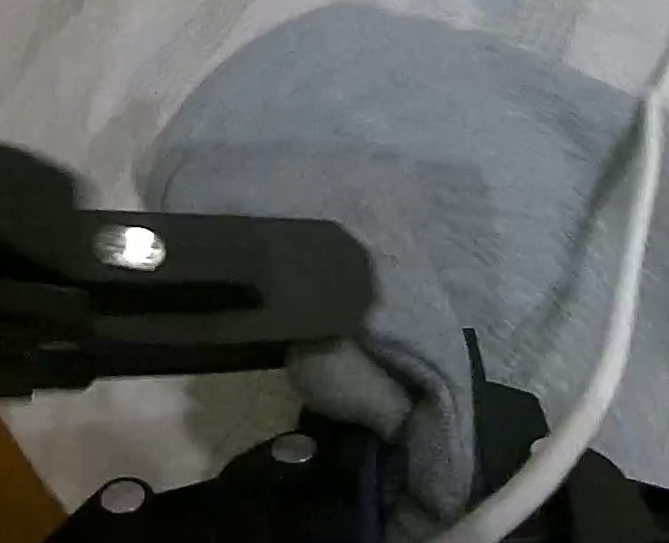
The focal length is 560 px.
The camera is separated from point (632, 189) by 17 cm.
The camera sees point (252, 392) at a depth of 21 cm.
Between point (531, 54) and point (554, 331), the one that comes first in depth is point (554, 331).
From point (266, 402) to point (547, 113) it is 15 cm.
Of point (547, 113) and point (583, 317), the shallower in depth is point (583, 317).
Point (266, 402) sits 20 cm from the camera.
The distance of point (554, 331) from point (531, 54) is about 12 cm.
